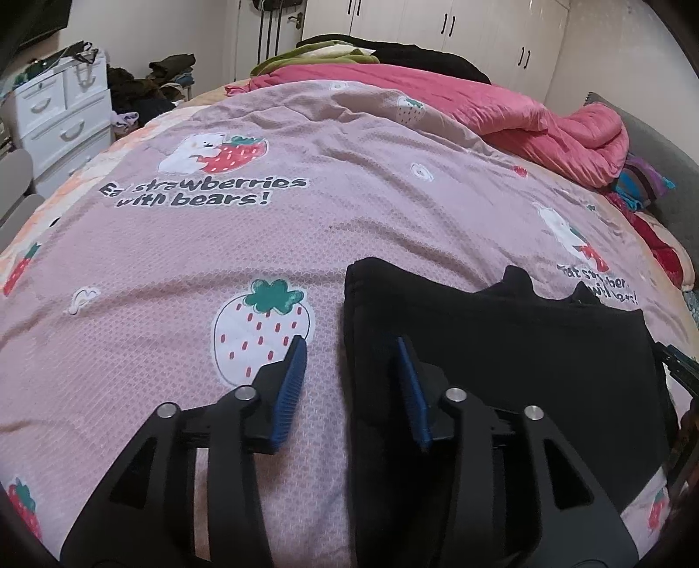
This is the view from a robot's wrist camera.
What's the depth to the black garment at [503, 350]? A rough figure will do.
around 151mm
Tell me how far into the scene the pink strawberry bedspread at [262, 245] sits, measured from the camera. A rough figure will do.
around 196mm
Say how far the spot at [532, 223] is from the black garment at [503, 350]. A rough figure will do.
around 278mm
closer one? the spot at [119, 247] / the spot at [532, 223]
the spot at [119, 247]
Say which is nearer to the lens: the spot at [301, 270] or the spot at [255, 87].
the spot at [301, 270]
What distance is the spot at [505, 383] from the camera at? A rough figure will do.
around 137mm
I'm trying to figure out how much farther back the spot at [135, 170] is than the spot at [421, 273]. Any idea? A rough figure will do.
around 50mm
